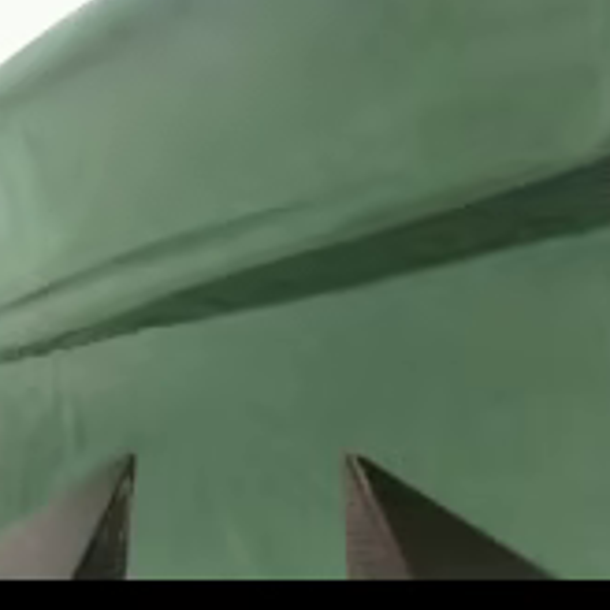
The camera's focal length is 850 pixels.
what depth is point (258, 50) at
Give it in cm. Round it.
I'd say 33 cm.
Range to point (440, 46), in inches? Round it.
Depth: 11 in.
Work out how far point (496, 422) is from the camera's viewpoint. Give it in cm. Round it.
It's about 29 cm away.
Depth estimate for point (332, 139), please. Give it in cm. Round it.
Depth: 32 cm.
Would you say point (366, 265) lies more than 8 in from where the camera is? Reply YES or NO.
YES.
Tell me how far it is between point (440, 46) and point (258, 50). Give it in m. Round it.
Around 0.08 m.
